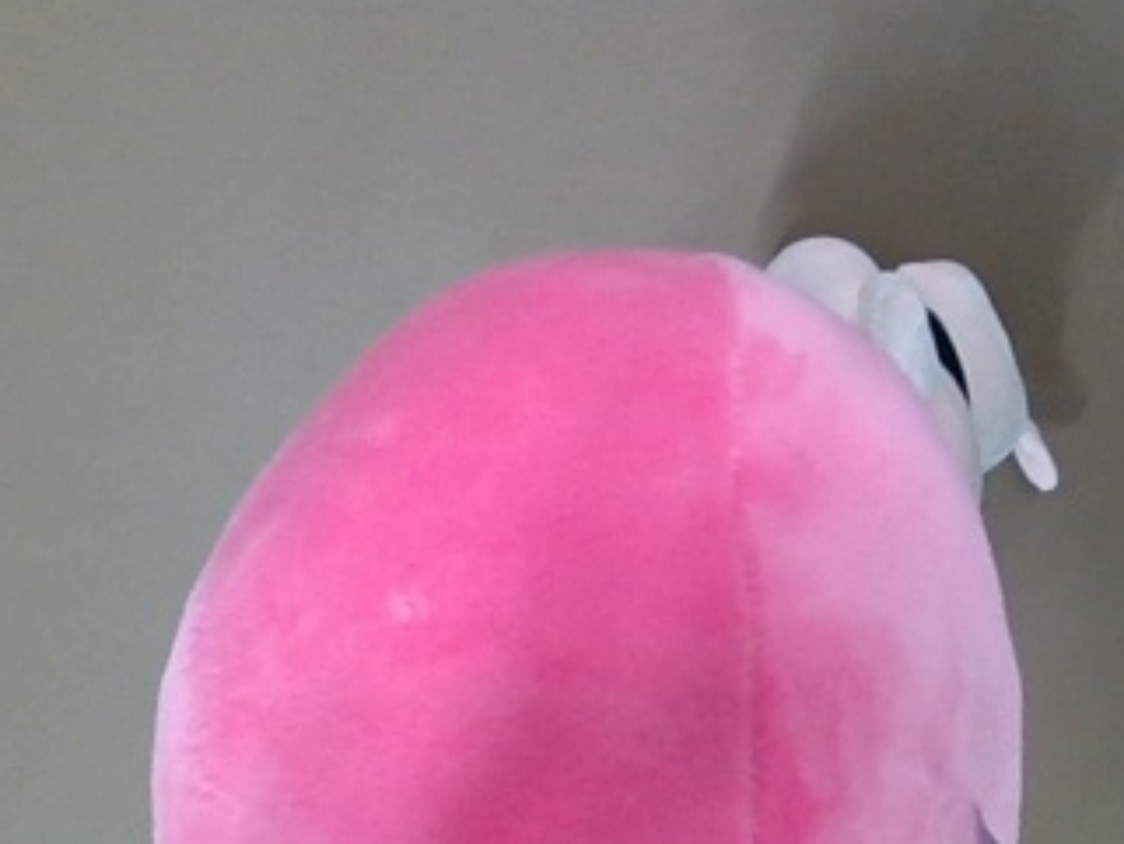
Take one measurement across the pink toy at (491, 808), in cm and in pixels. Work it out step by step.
True size ≈ 12.4 cm
Opposite edges: (159, 808), (1017, 808)
Size in the image = 1017 − 159 = 858 px
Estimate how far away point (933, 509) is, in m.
0.203
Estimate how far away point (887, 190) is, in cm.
54.7
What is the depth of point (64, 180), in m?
0.568
